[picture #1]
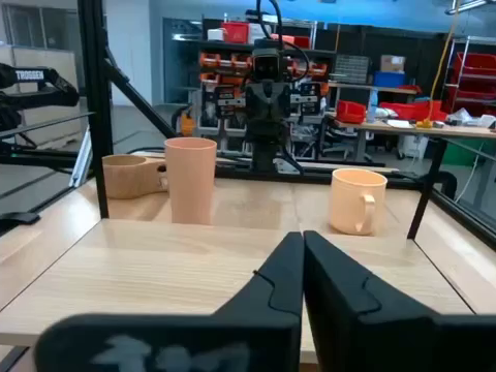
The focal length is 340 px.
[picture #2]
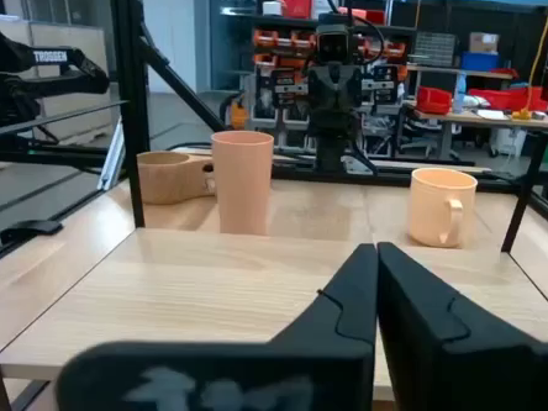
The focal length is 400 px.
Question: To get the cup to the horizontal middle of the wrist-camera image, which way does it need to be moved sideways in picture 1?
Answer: Left

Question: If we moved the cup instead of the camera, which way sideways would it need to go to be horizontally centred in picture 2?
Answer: Left

